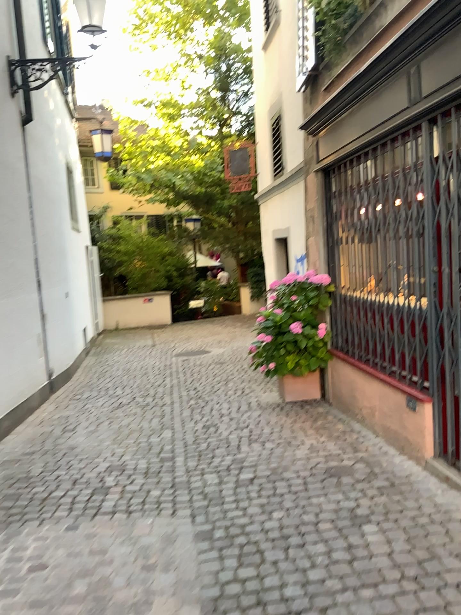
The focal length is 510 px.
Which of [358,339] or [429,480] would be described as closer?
[429,480]

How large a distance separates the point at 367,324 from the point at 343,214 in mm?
996

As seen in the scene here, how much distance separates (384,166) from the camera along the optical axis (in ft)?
11.6

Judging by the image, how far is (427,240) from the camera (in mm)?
3057

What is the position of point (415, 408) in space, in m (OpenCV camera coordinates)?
(1.20, 0.69, 3.30)

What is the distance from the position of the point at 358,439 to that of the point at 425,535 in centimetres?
143

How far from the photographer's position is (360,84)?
3.48 meters

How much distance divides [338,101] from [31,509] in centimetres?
355

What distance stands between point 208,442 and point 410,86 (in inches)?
117

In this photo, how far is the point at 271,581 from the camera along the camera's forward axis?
7.38ft

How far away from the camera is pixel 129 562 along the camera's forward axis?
248cm

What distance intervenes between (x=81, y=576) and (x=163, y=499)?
860mm

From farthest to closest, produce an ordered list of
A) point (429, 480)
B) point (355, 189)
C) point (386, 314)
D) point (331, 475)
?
point (355, 189)
point (386, 314)
point (331, 475)
point (429, 480)

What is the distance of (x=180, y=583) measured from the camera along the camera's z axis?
229cm

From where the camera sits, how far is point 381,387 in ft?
12.6

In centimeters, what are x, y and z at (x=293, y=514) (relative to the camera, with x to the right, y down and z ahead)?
(35, 119, 286)

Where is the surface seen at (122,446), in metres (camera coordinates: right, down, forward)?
(-0.88, 1.20, 4.21)

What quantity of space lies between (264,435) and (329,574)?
202 centimetres

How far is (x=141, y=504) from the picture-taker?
10.2ft

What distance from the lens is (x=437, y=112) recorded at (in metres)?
2.87

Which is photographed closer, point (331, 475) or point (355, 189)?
point (331, 475)

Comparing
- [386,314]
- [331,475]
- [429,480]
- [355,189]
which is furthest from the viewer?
[355,189]

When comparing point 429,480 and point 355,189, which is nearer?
point 429,480
